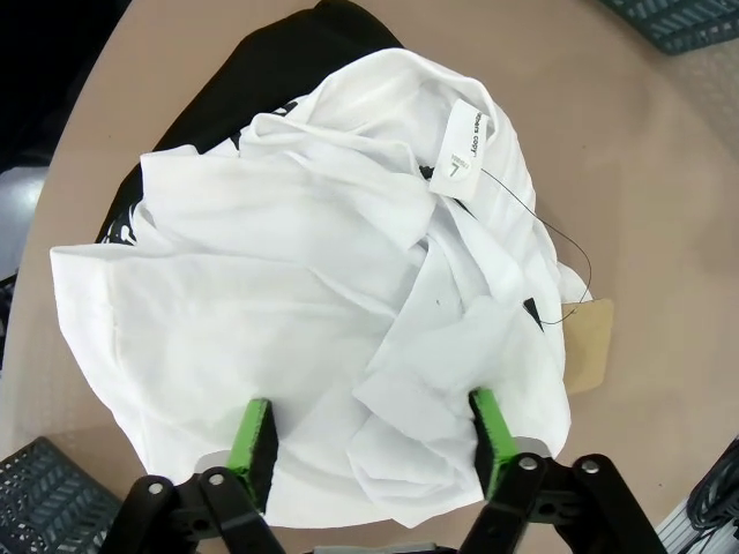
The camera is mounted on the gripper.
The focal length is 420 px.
Point (562, 516) or point (661, 312), farther from camera?
Answer:
I think point (661, 312).
Need to know if point (117, 98) is further from the camera than point (256, 203). Write 1 for yes and 0 for no.
Answer:
1
Is point (349, 369) less than 0.054 metres from the camera? Write 1 for yes and 0 for no.
Answer:
0
Work out how far point (685, 282) is from the camera's viewpoint.
Answer:
About 0.23 metres from the camera.
